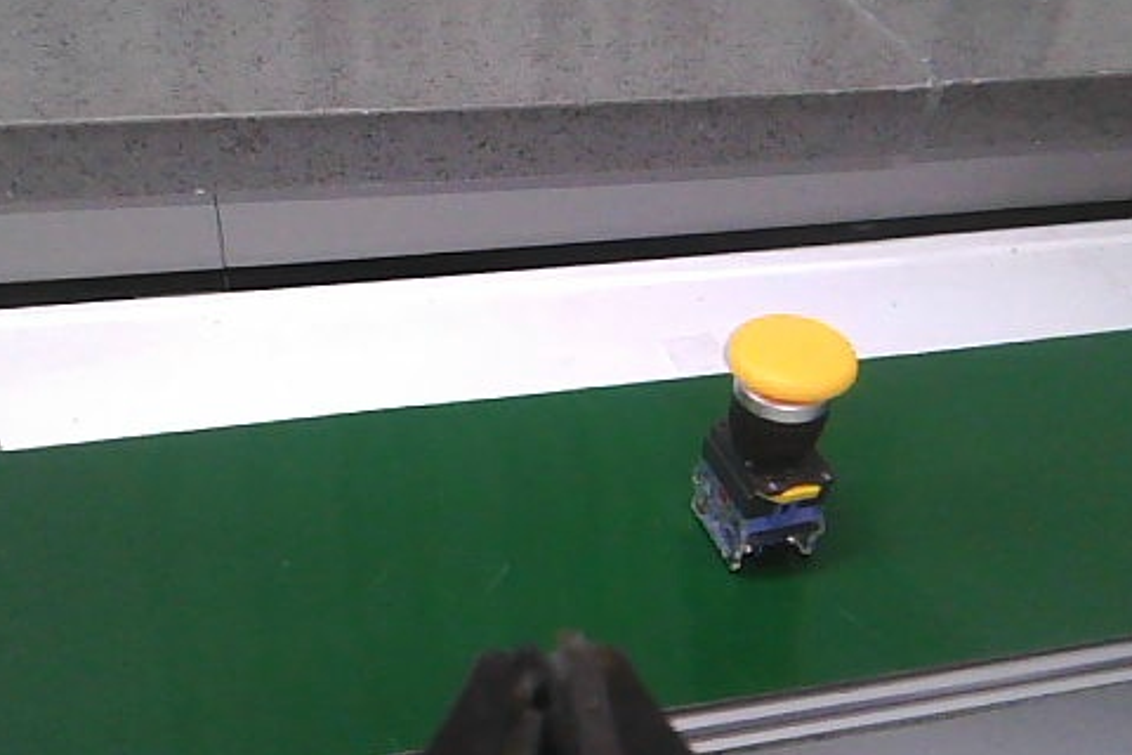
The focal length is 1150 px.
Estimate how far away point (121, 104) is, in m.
0.53
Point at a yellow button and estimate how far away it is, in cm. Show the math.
Position in the image: (798, 359)
Opposite edges: (727, 358), (854, 358)
Apparent span = 854 − 727 = 127 px
Physical span ≈ 3.6 cm
Depth = focal length × physical span / apparent span = 1150 × 3.6 / 127 = 32.6 cm
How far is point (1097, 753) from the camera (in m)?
0.40
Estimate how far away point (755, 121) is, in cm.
58.8
